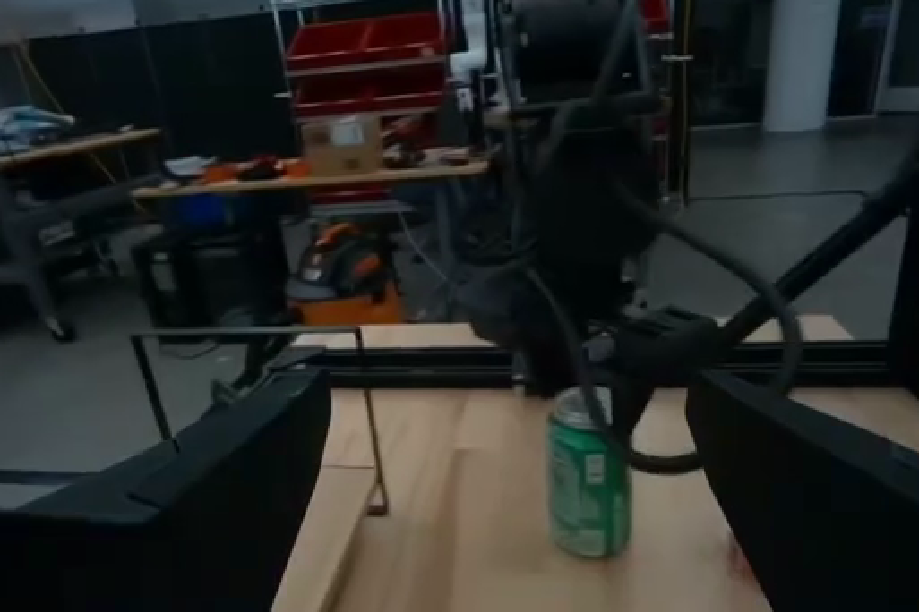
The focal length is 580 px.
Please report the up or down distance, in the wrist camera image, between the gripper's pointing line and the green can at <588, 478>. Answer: 20.8 centimeters down
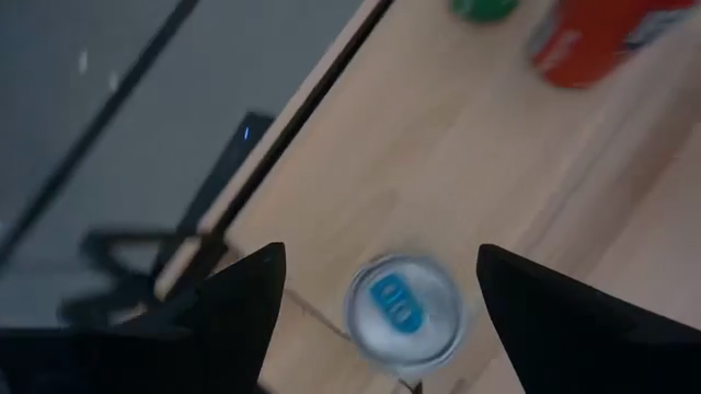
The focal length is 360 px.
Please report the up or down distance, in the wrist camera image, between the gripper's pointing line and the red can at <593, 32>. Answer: 7.9 centimeters up
